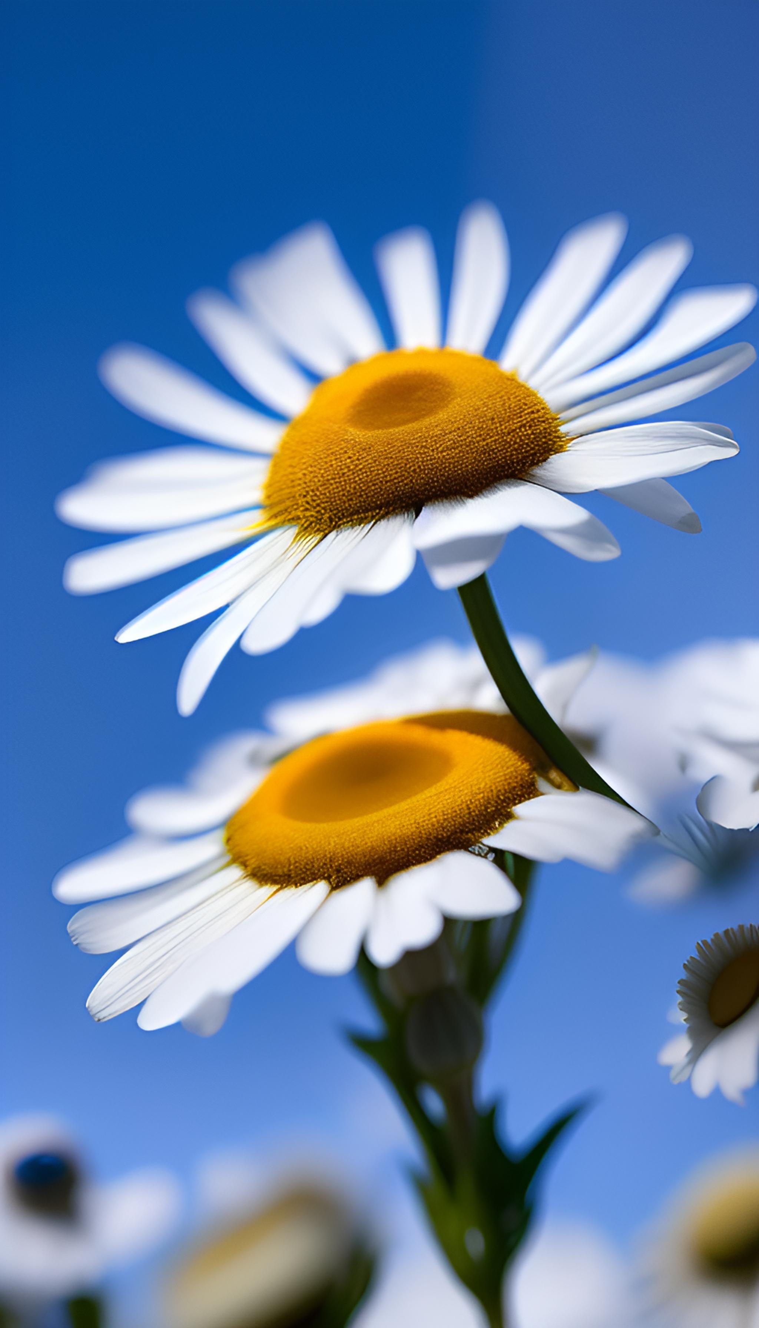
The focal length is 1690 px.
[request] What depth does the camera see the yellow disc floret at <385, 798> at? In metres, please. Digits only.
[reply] 0.098
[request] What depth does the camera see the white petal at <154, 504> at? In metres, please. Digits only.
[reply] 0.110
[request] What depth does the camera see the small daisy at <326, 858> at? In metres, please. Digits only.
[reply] 0.094
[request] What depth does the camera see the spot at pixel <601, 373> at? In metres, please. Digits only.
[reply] 0.102
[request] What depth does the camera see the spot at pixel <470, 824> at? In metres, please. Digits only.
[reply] 0.094
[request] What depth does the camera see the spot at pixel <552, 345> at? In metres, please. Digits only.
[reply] 0.108
